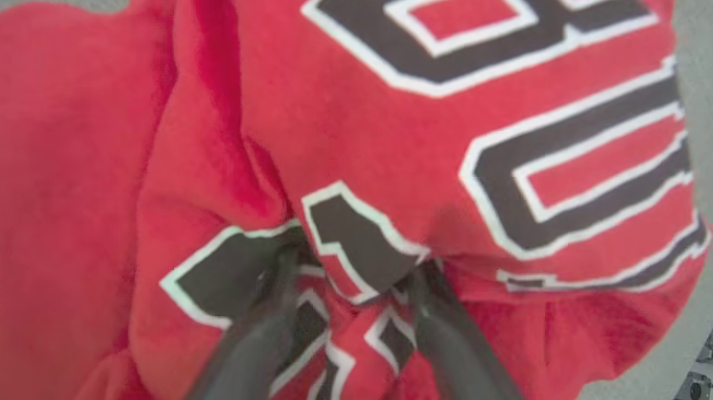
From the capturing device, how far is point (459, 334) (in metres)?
0.07

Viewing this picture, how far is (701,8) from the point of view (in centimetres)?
24.0

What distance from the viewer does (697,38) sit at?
0.759ft

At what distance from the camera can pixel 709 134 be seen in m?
0.22

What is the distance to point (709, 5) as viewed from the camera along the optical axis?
0.24m

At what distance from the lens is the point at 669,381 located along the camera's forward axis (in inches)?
6.91

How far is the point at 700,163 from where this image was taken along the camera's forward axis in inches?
8.34
